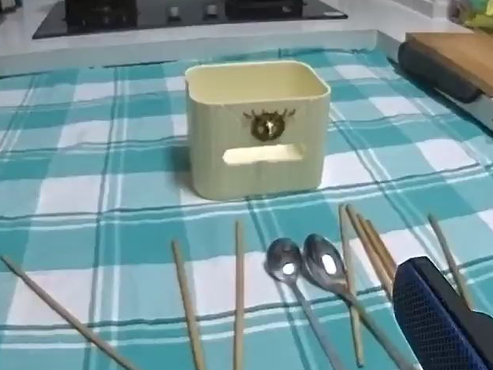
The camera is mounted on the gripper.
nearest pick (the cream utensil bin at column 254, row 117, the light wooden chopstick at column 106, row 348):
the light wooden chopstick
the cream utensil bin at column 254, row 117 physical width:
16 centimetres
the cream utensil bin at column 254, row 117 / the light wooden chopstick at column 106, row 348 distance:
29 centimetres
